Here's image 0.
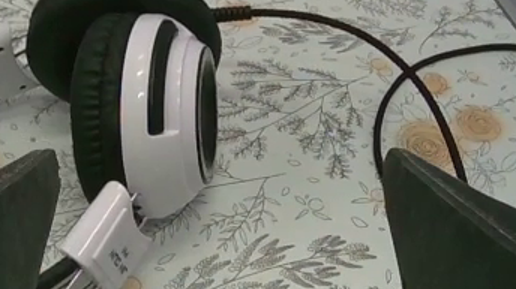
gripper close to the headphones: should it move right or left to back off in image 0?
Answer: Right.
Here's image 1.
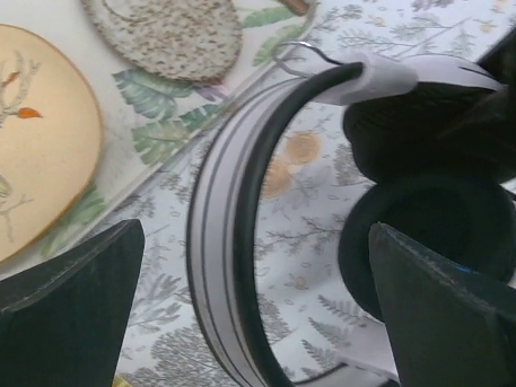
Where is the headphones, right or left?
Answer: Right.
